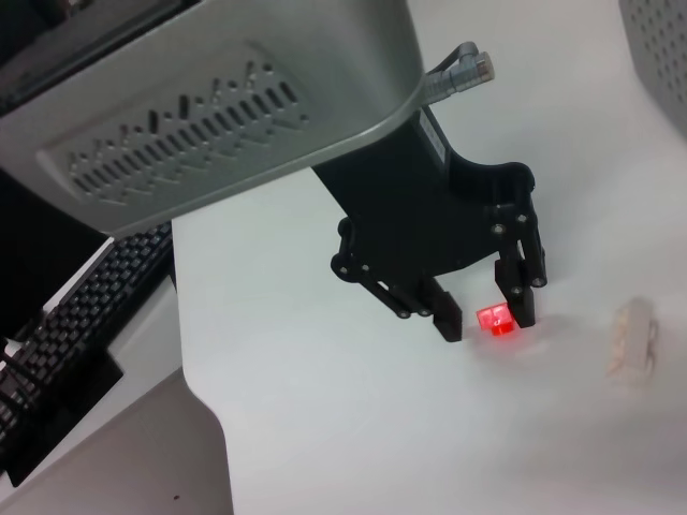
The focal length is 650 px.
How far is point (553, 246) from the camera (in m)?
0.326
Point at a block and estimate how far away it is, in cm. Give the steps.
Position in the image: (496, 318)
Edges: (492, 305), (500, 335)
Apparent size = sqrt((500 - 492)**2 + (335 - 305)**2) = 31 px
True size ~ 1.5 cm
Distance = focal length * true size / apparent size = 650 * 1.5 / 31 = 31.5 cm
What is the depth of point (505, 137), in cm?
38.4
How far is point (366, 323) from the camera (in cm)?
35.7
